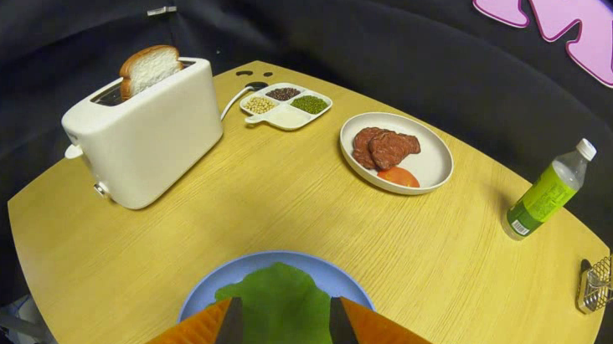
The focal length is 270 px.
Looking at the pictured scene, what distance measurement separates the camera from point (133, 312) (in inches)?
8.79

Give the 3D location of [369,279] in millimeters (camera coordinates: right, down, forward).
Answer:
(75, 140, 289)

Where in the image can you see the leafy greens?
(279,329)

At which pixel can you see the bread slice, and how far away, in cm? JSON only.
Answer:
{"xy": [149, 69], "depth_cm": 27.1}

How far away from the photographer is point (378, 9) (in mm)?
493

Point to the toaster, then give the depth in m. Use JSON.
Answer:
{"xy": [146, 136], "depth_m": 0.291}

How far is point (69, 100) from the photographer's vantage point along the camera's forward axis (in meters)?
0.575

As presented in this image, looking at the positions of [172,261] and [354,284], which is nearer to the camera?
[354,284]

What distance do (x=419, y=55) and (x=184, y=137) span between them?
0.508 m

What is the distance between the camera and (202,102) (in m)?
0.360

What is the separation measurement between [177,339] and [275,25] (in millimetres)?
816

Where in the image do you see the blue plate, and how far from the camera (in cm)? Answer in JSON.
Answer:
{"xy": [203, 296], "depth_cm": 22.7}

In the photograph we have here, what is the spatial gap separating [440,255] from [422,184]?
134 mm

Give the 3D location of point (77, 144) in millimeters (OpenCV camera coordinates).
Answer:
(-267, -47, 239)

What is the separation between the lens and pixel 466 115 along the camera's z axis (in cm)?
53.6

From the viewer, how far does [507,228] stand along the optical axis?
0.342 meters

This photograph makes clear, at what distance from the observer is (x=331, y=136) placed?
0.482 meters

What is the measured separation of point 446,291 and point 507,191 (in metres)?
0.281

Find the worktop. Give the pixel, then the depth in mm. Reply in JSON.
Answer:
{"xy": [283, 220], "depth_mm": 340}

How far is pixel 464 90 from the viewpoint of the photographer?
50.3 centimetres

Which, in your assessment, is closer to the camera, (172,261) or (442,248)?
(172,261)
